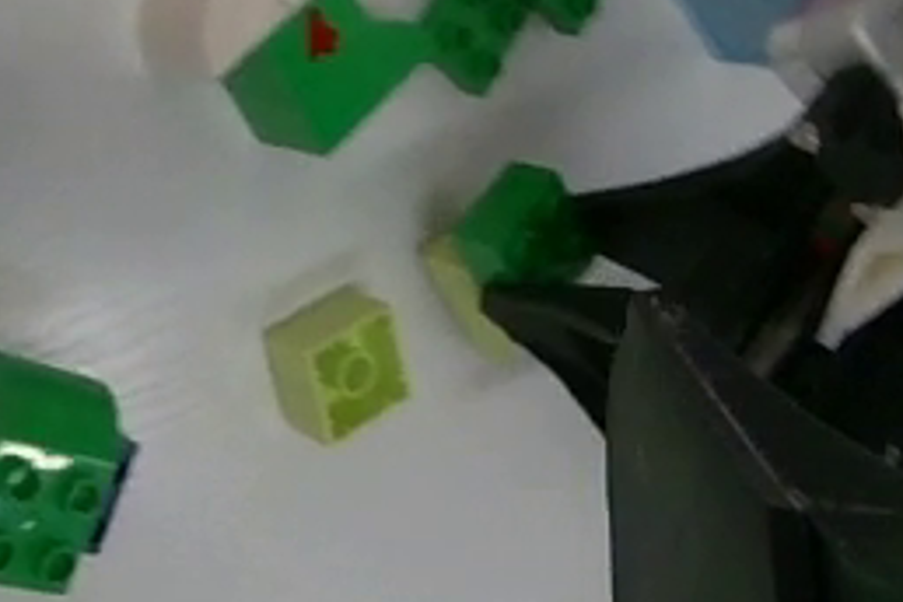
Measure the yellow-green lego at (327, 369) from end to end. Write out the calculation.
True size ≈ 3.9 cm
Edges: (276, 399), (395, 332)
Size in the image = √((395 - 276)² + (399 - 332)²) = 137 px
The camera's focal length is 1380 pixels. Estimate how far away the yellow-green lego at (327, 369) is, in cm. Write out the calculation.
Depth = focal length · true size / size in the image = 1380 · 3.9 / 137 = 39.3 cm
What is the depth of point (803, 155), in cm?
32.2
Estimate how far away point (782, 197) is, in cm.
33.2
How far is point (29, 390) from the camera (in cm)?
30.8
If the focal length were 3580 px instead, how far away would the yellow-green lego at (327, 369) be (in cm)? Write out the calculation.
Depth = focal length · true size / size in the image = 3580 · 3.9 / 137 = 101.9 cm
